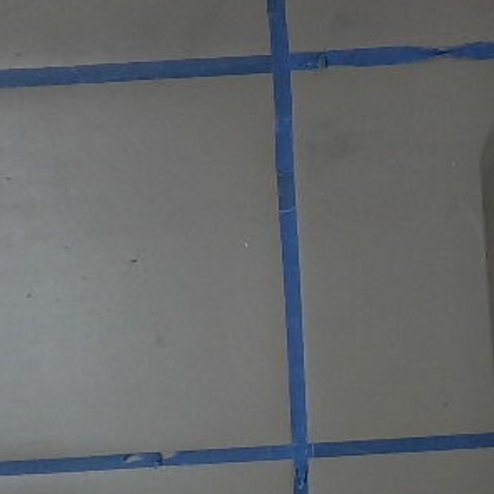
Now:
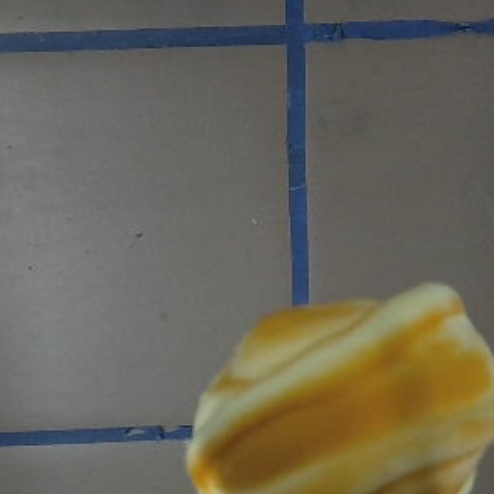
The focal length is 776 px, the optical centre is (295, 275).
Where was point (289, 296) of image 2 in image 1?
[282, 318]
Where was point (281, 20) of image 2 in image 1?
[267, 51]
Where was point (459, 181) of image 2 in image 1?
[445, 200]
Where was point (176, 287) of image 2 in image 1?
[171, 312]
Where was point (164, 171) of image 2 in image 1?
[157, 197]
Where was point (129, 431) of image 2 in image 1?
[127, 458]
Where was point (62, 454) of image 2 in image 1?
[61, 483]
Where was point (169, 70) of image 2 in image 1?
[161, 101]
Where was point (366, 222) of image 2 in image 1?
[355, 243]
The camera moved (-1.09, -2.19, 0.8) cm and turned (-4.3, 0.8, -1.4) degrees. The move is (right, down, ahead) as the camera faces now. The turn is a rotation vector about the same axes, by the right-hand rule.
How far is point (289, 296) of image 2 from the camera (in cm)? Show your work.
Same point in image 1: (282, 318)
Lens distortion: small
Without the rotation = (282, 318) rotated by (4.3, -0.8, 1.4) degrees = (271, 259)
Parallax in y = 259 − 296 = -37 px
Pixels from centre = 259 − 275 = -16 px
Depth = (focal length × move down − pixels from centre × move ahead) / parallax = (776 × (-2.19) − (-16) × 0.8) / (-37) = (-1699.44 − (-12.8)) / (-37) = -1686.64 / (-37) = 45.6 cm
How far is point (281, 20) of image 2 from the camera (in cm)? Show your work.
Same point in image 1: (267, 51)
Lens distortion: small
Without the rotation = (267, 51) rotated by (4.3, -0.8, 1.4) degrees = (262, -15)
Parallax in y = -15 − 20 = -35 px
Pixels from centre = -15 − 275 = -290 px
Depth = (focal length × move down − pixels from centre × move ahead) / parallax = (776 × (-2.19) − (-290) × 0.8) / (-35) = (-1699.44 − (-232)) / (-35) = -1467.44 / (-35) = 41.9 cm
